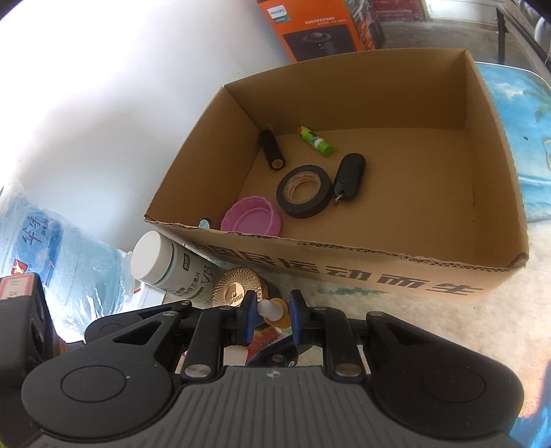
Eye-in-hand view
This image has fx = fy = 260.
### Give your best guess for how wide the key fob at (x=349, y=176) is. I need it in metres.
My estimate is 0.029 m.

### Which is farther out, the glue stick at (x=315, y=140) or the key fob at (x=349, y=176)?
The glue stick lies farther out.

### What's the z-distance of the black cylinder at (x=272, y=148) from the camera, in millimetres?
Close to 346 mm.

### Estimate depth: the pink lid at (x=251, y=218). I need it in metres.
Around 0.319 m.

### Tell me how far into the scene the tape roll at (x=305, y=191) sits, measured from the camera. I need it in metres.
About 0.304 m.

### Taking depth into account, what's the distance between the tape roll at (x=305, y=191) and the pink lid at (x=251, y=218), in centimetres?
Around 7.3 cm.

